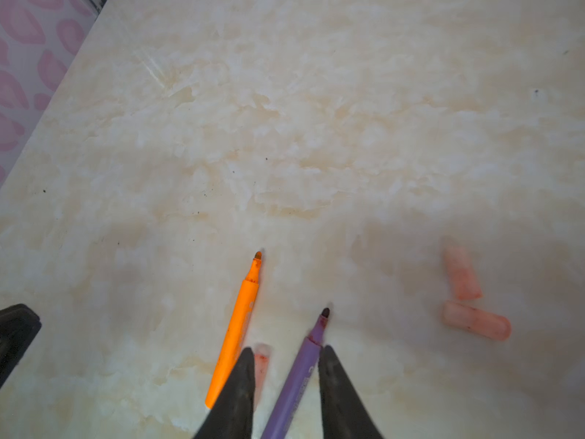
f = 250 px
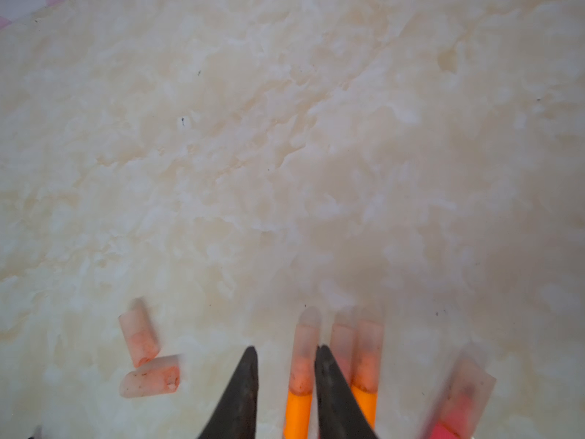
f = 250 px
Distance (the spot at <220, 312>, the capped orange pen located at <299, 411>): 7.7 cm
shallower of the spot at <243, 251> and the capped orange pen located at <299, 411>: the capped orange pen located at <299, 411>
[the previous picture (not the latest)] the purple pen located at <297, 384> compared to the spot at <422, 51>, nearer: the purple pen located at <297, 384>
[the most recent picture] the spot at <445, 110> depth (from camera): 18.6 cm
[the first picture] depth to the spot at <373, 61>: 27.3 cm
